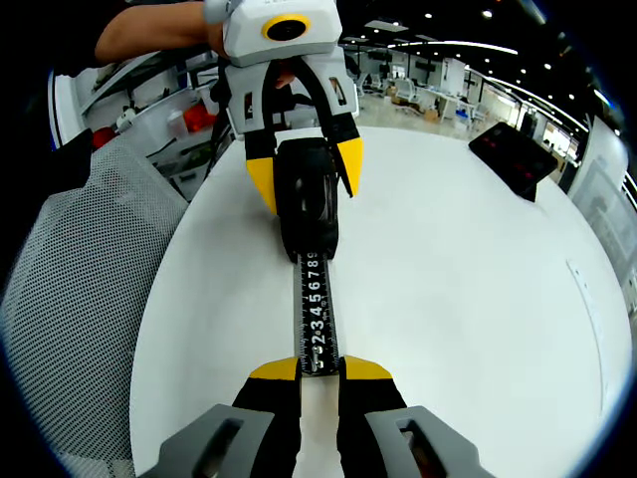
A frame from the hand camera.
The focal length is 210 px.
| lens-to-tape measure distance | 128 mm. |
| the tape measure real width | 22 mm. |
